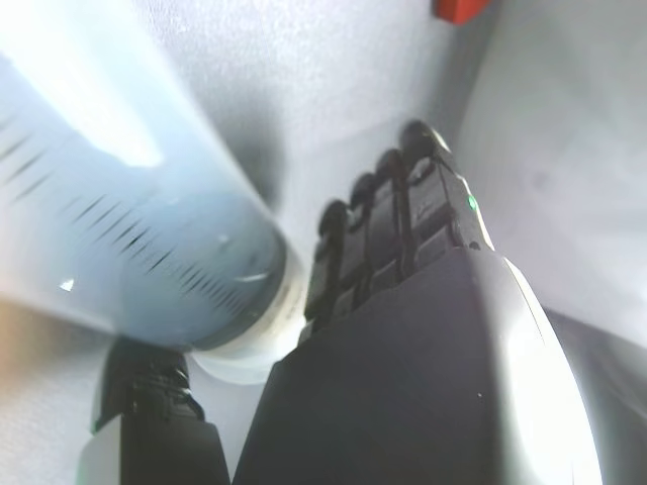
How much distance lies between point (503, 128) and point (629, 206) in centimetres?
12.3

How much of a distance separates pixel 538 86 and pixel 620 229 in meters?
0.144

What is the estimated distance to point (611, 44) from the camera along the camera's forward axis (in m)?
0.236

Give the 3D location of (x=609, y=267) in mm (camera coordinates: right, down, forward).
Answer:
(249, 15, 303)

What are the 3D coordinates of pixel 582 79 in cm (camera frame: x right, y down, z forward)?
(18.7, -13.4, 25.1)

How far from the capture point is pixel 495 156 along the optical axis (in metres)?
0.310

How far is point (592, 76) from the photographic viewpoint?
0.812 ft

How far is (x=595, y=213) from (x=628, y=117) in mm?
81

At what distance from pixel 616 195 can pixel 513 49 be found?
0.150 m

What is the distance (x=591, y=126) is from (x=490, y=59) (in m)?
0.099

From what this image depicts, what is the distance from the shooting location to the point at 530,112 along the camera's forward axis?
0.278m

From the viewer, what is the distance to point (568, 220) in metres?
0.303

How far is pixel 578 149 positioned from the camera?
27.2cm

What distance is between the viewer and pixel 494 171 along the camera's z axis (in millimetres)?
318

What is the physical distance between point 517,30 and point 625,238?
0.200 metres

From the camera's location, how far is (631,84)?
0.781 feet

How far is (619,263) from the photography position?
29.7 centimetres

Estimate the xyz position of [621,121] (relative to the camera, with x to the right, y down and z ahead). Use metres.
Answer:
(0.216, -0.101, 0.250)
